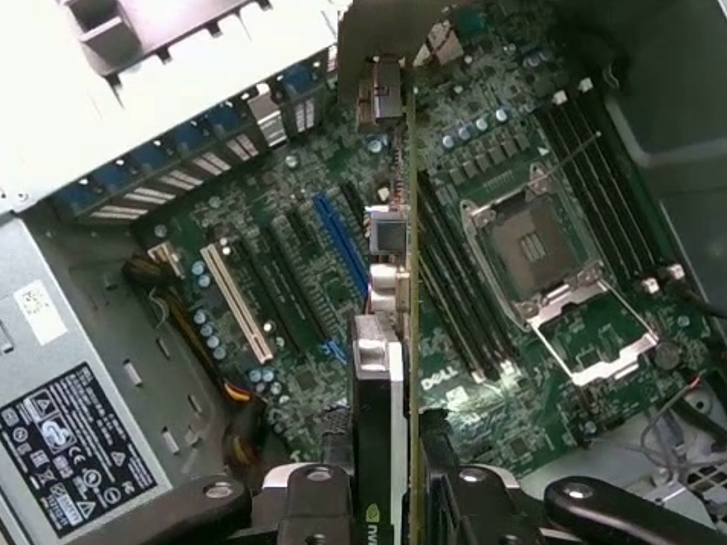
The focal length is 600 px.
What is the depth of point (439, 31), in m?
0.39
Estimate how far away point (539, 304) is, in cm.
41.8
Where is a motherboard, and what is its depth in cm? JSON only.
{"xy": [555, 335], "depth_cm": 42.4}
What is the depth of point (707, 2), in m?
0.28
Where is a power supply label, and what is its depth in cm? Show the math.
Position in the image: (63, 434)
Opposite edges: (36, 390), (107, 511)
Apparent size = sqrt((107 - 36)^2 + (511 - 390)^2) = 140 px
Physical size: about 6.3 cm
Distance = focal length * physical size / apparent size = 600 * 6.3 / 140 = 27.0 cm
